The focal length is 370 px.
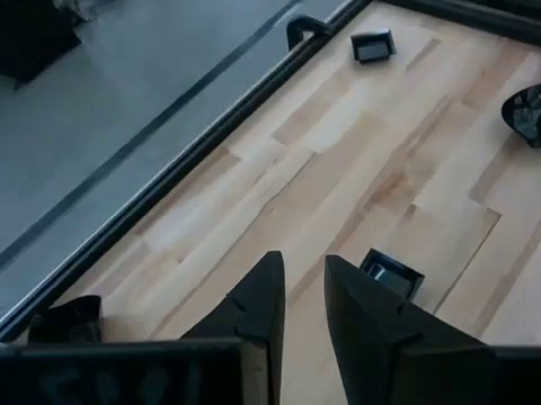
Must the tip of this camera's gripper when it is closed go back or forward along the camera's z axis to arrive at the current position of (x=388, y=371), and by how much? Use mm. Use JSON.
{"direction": "back", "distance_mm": 48}

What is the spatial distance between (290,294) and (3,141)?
2312 millimetres

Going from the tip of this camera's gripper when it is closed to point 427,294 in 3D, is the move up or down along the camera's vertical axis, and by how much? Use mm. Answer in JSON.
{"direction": "down", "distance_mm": 76}

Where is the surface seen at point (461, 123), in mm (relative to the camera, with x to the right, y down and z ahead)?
(252, -105, 478)

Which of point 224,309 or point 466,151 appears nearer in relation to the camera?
point 224,309

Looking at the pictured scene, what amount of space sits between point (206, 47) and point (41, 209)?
1.26m

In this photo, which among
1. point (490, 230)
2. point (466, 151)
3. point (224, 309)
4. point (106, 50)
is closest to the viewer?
point (224, 309)

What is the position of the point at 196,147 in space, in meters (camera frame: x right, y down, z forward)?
(-0.108, -0.080, 0.536)

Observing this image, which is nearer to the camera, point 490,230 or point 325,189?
point 490,230

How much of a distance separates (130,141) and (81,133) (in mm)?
331

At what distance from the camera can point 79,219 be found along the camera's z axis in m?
1.66

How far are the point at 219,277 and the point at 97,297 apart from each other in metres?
0.14

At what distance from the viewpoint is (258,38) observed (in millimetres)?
2100

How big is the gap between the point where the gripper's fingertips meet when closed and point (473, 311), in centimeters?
32.9

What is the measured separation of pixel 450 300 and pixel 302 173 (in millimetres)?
231

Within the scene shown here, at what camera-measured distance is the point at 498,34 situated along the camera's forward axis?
0.54m

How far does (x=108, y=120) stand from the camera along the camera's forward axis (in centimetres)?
199.0

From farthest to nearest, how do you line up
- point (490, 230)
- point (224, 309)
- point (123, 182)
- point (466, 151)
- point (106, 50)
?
1. point (106, 50)
2. point (123, 182)
3. point (466, 151)
4. point (490, 230)
5. point (224, 309)

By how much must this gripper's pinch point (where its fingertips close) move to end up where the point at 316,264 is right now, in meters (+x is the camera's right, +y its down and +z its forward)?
(0.041, 0.052, 0.311)

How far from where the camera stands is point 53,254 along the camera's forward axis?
1.59m

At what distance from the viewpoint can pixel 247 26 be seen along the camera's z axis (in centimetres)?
218.3

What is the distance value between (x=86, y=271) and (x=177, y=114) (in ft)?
5.08

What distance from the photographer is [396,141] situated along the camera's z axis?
48.5 centimetres

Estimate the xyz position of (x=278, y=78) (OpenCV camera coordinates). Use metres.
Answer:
(0.013, -0.197, 0.578)

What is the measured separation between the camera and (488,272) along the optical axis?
0.38 metres

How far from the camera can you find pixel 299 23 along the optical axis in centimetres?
60.5

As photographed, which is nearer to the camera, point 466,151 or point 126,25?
point 466,151
